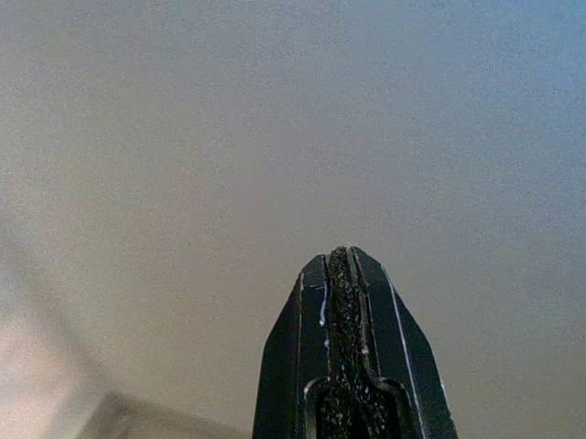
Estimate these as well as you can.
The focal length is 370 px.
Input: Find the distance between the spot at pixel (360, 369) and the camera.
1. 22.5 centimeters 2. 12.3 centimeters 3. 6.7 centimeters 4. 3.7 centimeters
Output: 3
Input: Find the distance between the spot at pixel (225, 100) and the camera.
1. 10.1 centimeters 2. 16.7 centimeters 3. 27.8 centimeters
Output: 3
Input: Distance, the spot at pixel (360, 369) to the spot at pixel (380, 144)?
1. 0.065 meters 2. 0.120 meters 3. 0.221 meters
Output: 3
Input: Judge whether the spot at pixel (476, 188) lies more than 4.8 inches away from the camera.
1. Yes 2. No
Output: 1
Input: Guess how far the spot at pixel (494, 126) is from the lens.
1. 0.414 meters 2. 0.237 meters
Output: 2
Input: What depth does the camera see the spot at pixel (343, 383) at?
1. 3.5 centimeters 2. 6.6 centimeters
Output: 2
